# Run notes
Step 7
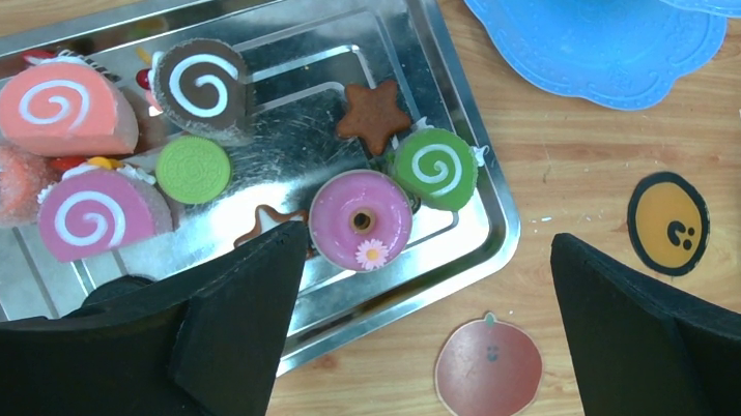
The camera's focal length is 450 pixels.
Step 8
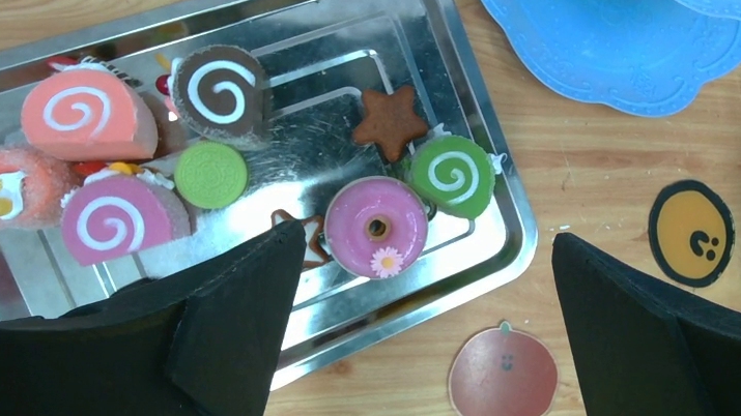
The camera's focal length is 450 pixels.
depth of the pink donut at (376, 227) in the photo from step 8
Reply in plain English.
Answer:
By my estimate, the pink donut at (376, 227) in the photo from step 8 is 0.302 metres from the camera.
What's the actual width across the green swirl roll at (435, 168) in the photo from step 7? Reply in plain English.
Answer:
The physical width of the green swirl roll at (435, 168) in the photo from step 7 comes out to 0.058 metres.
